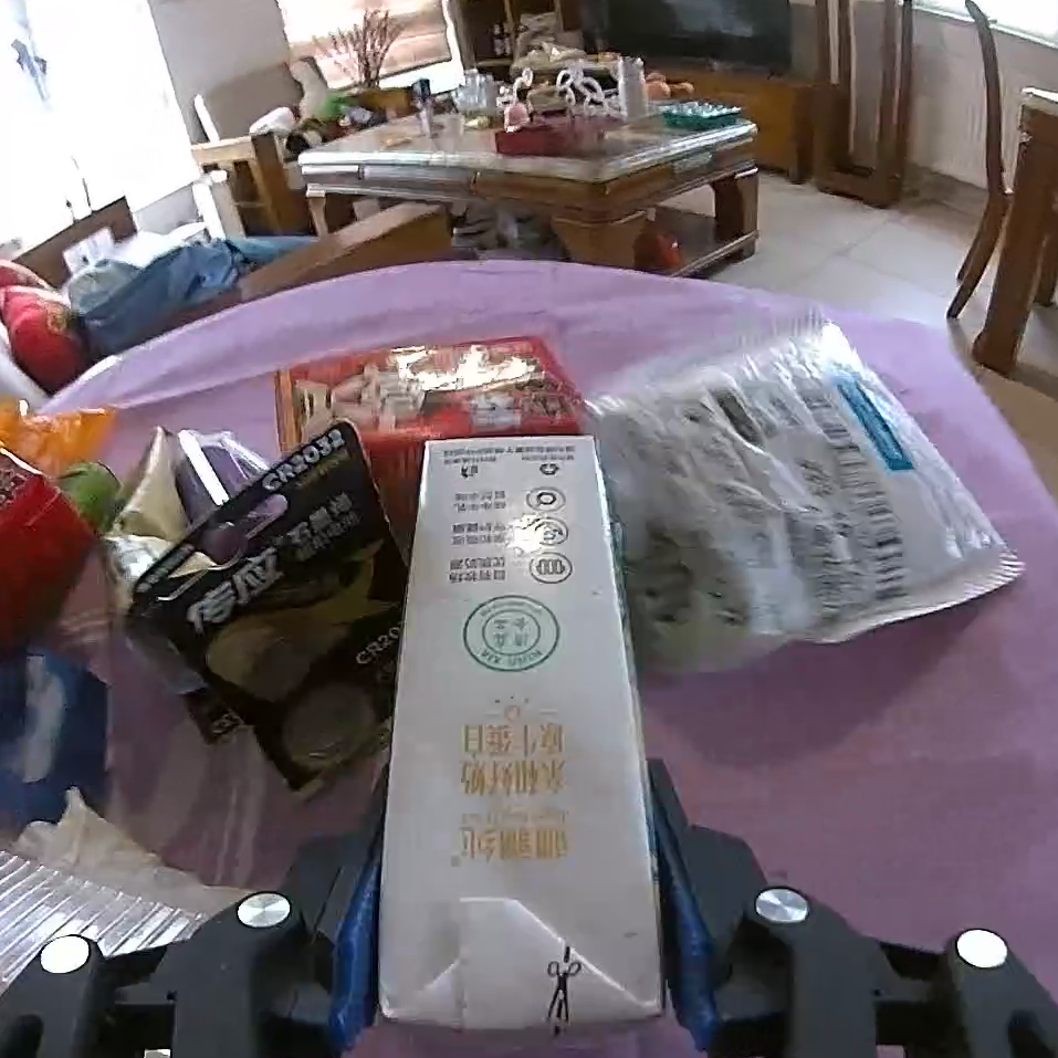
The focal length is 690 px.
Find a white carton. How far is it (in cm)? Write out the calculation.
Pixel: (519, 718)
Edges: (392, 738), (641, 730)
Size in pixels = sqrt((641 - 392)^2 + (738 - 730)^2) = 249 px
Actual size ≈ 3.7 cm
Depth = focal length * actual size / size in pixels = 690 * 3.7 / 249 = 10.3 cm
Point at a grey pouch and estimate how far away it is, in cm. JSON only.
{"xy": [784, 507], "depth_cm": 15.9}
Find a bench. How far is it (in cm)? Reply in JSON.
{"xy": [928, 762], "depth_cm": 13.3}
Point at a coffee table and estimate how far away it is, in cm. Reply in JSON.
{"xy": [541, 165], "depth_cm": 141.7}
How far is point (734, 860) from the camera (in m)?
0.089
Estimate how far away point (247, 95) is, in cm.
256.3
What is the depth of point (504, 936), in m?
0.081
